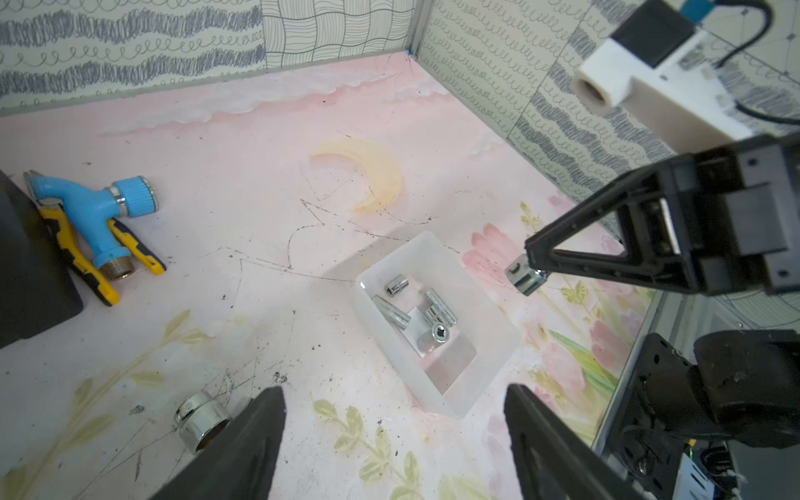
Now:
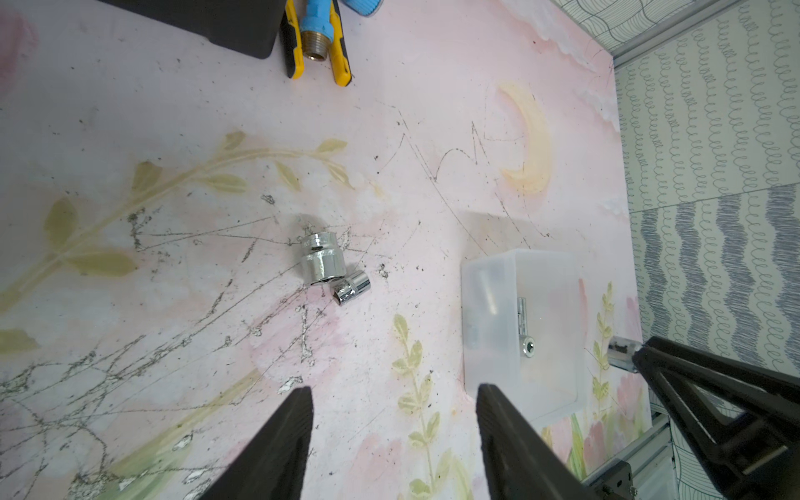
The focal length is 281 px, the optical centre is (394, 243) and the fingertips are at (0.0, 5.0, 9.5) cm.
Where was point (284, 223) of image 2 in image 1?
[161, 417]
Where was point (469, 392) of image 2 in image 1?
[431, 409]
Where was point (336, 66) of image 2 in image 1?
[146, 265]
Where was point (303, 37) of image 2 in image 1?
[103, 271]
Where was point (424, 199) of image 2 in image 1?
[288, 290]
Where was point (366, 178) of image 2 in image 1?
[222, 320]
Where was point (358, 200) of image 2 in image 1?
[224, 341]
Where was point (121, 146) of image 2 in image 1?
out of view
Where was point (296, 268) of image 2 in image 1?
[188, 445]
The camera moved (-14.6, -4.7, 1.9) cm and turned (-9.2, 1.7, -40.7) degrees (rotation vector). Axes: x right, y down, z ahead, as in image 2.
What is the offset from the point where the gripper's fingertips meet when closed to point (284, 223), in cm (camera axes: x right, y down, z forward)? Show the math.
In image 1: (161, 417)
Lens distortion: small
Without the rotation = (161, 417) rotated by (9.2, -1.7, 40.7) degrees = (113, 178)
Shift in x = 113 - 284 = -171 px
Pixels from centre = 113 - 394 = -281 px
Depth = (focal length · move right - pixels from centre · move ahead) / shift = (281 · (-14.6) - (-281) · 1.9) / (-171) = (-4102.6 - (-533.9)) / (-171) = -3568.7 / (-171) = 20.9 cm
Right of the camera = (x - centre x) · depth / focal length = (284 - 394) · 20.9 / 281 = -8.2 cm
Down from the camera = (y - centre y) · depth / focal length = (223 - 243) · 20.9 / 281 = -1.5 cm
From the fingertips = (right, down, depth) - fingertips = (-8.2, -1.5, 20.9) - (0.0, 5.0, 9.5) = (-8.2, -6.5, 11.4) cm
Is that point where the fingertips would close? no
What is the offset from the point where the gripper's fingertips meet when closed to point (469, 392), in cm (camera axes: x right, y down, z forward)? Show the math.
In image 1: (431, 409)
Lens distortion: small
Without the rotation = (431, 409) rotated by (9.2, -1.7, 40.7) degrees = (327, 339)
Shift in x = 327 - 469 = -142 px
Pixels from centre = 327 - 394 = -67 px
Depth = (focal length · move right - pixels from centre · move ahead) / shift = (281 · (-14.6) - (-67) · 1.9) / (-142) = (-4102.6 - (-127.3)) / (-142) = -3975.3 / (-142) = 28.0 cm
Right of the camera ≈ 7.5 cm
Down from the camera ≈ 13.9 cm
From the fingertips = (right, down, depth) - fingertips = (7.5, 13.9, 28.0) - (0.0, 5.0, 9.5) = (7.5, 8.9, 18.5) cm
Is that point where the fingertips would close? no
